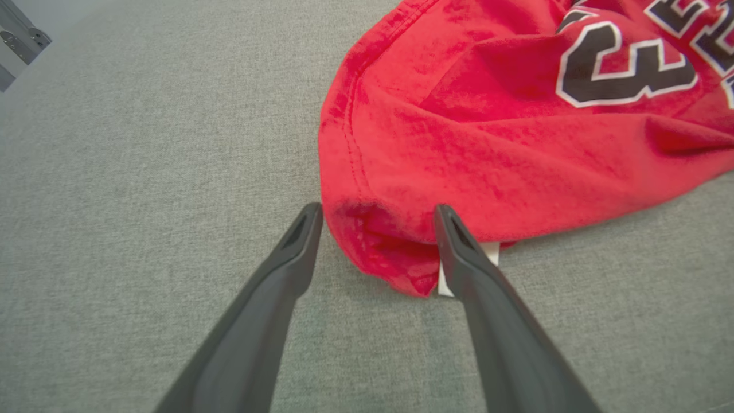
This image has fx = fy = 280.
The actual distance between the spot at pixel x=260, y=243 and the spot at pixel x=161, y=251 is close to 2.0 inches.
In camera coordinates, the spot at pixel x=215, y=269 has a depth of 5.2 inches.
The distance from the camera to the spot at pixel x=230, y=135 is 6.7 inches.
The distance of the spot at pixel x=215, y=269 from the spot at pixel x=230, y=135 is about 3.3 inches.
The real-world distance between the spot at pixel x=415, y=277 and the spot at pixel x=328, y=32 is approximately 7.9 inches.
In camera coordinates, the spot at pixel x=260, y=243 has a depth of 5.4 inches.
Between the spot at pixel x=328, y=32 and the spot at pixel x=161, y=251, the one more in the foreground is the spot at pixel x=161, y=251.
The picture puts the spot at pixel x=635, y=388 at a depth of 4.4 inches.
